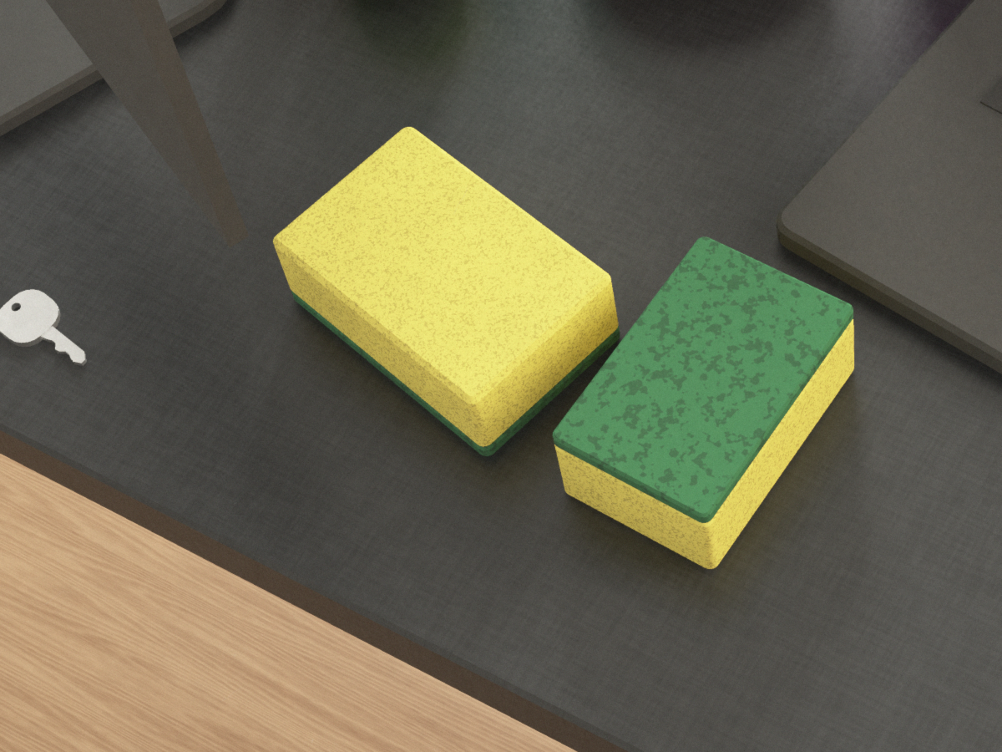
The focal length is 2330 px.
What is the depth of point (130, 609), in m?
1.686
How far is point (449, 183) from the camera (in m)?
0.872
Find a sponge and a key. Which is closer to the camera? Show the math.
Sponge: pixel (705, 400), depth ≈ 80.5 cm
Key: pixel (36, 323), depth ≈ 90.9 cm
Compare the depths: 80.5 < 90.9
Closer: sponge
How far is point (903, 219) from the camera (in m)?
0.869
